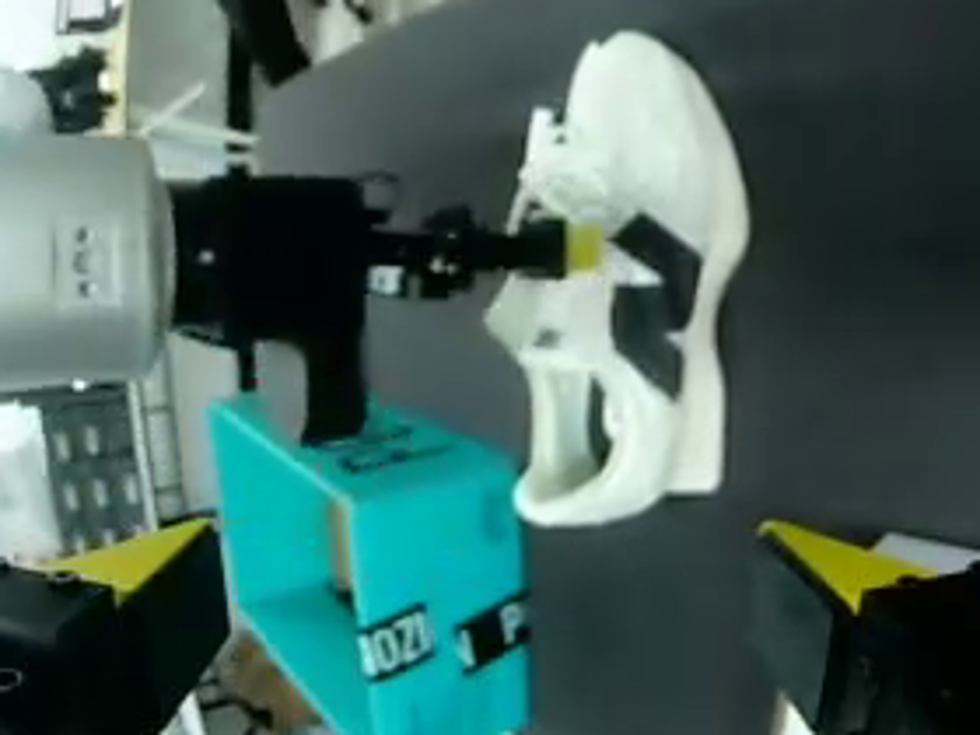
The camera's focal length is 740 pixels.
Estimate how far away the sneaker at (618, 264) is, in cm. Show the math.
Physical size ≈ 28.3 cm
Edges: (591, 522), (643, 38)
Size in the image = √((643 - 591)² + (522 - 38)²) = 487 px
Distance = focal length · physical size / size in the image = 740 · 28.3 / 487 = 43.0 cm
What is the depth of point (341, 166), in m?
0.837
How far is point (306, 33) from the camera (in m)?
2.710
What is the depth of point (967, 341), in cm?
30.6
